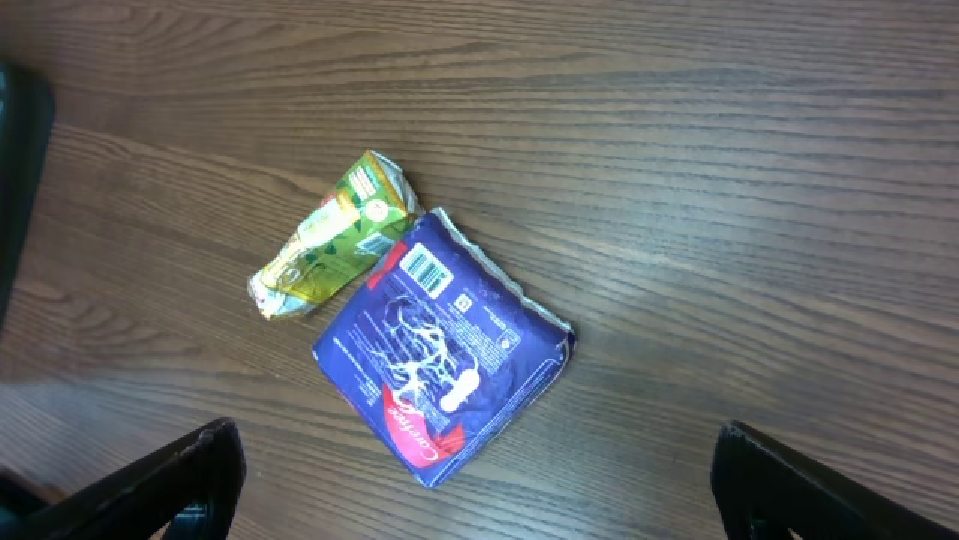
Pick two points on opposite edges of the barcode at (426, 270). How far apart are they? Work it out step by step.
Real span ≈ 3.1 cm
Endpoints: (408, 252), (444, 288)
Apparent span = √((444 - 408)² + (288 - 252)²) = 51 px
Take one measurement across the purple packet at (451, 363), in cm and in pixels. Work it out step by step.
Real span ≈ 11.9 cm
Endpoints: (365, 283), (511, 419)
Apparent span = √((511 - 365)² + (419 - 283)²) = 200 px
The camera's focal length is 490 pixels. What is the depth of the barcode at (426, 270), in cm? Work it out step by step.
Depth = focal length × real span / apparent span = 490 × 3.1 / 51 = 29.8 cm
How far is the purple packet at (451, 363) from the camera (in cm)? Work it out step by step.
Depth = focal length × real span / apparent span = 490 × 11.9 / 200 = 29.2 cm
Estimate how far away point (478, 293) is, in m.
0.28
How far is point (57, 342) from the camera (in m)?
0.48
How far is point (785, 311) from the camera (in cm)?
28.1
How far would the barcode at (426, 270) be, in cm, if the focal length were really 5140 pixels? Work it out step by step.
Depth = focal length × real span / apparent span = 5140 × 3.1 / 51 = 312.4 cm
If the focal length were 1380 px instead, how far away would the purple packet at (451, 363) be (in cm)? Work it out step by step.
Depth = focal length × real span / apparent span = 1380 × 11.9 / 200 = 82.1 cm
